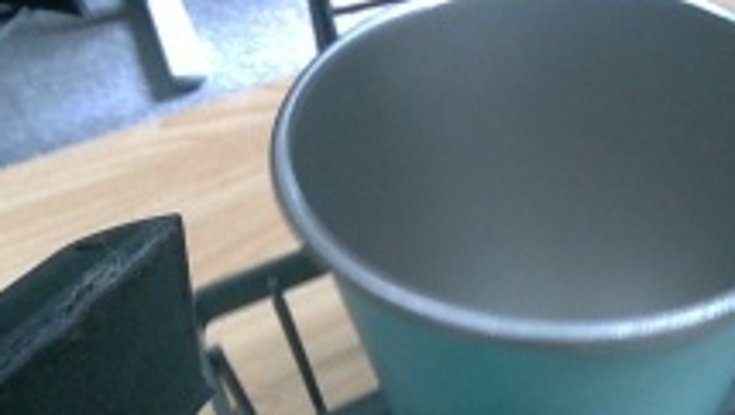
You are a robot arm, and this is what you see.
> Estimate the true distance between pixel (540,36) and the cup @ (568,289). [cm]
~6.7 cm
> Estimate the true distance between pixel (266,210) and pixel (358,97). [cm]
~21.3 cm
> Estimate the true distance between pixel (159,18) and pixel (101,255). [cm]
~168.8 cm
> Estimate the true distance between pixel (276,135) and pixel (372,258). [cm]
~4.3 cm
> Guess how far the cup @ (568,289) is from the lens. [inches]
7.1 in.
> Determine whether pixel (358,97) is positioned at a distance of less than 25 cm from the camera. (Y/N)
Y.
